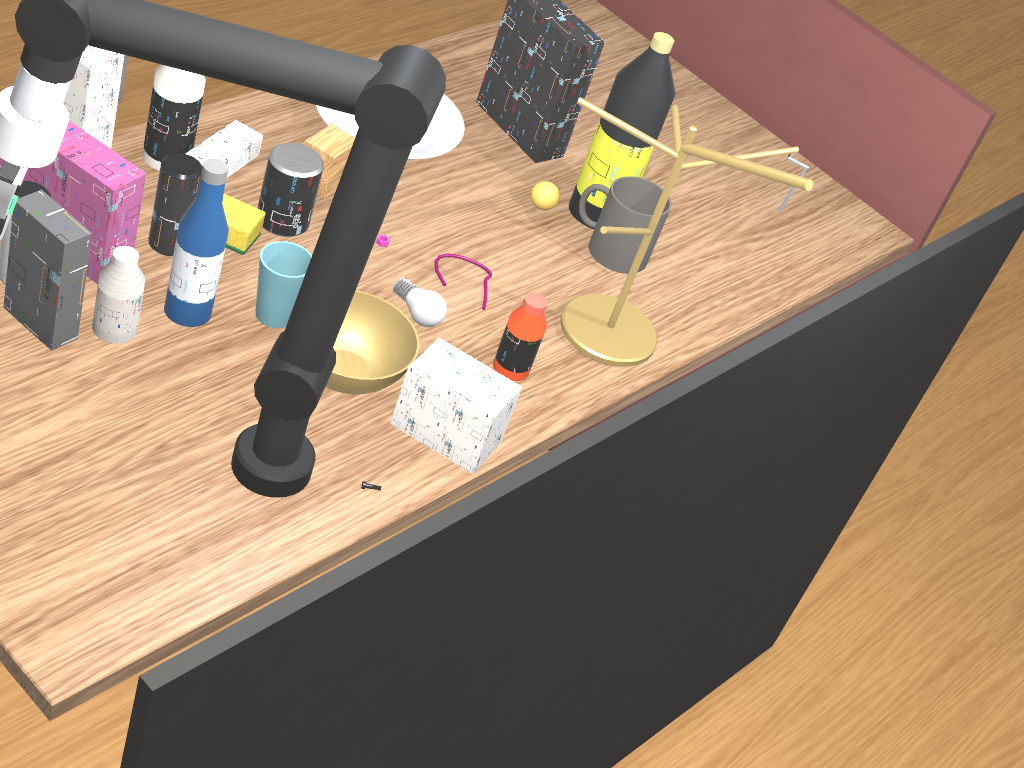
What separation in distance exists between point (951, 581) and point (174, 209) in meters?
2.07

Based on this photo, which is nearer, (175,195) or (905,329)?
(175,195)

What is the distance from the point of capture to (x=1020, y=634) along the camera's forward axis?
3.51 m

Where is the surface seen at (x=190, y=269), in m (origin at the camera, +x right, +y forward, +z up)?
(-0.392, 2.060, 0.139)

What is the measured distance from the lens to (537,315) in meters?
2.15

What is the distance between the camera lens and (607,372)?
89.79 inches

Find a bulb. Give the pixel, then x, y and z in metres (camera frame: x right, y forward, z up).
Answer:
(421, 303), at (-0.118, 2.214, 0.105)

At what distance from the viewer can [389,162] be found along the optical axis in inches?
65.03

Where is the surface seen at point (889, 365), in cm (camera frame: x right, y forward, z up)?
(57.2, 256.3, 2.8)

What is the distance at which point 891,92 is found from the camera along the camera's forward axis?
2.67 metres

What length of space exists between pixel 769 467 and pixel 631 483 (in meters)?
0.46

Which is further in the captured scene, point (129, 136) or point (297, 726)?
point (129, 136)

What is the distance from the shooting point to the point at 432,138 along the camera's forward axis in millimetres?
2557

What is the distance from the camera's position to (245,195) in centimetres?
234.4

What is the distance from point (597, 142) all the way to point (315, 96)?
88.1cm

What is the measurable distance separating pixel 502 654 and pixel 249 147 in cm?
80.0

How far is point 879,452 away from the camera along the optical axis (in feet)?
9.47

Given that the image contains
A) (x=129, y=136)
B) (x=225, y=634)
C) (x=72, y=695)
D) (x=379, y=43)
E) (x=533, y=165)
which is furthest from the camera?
(x=379, y=43)
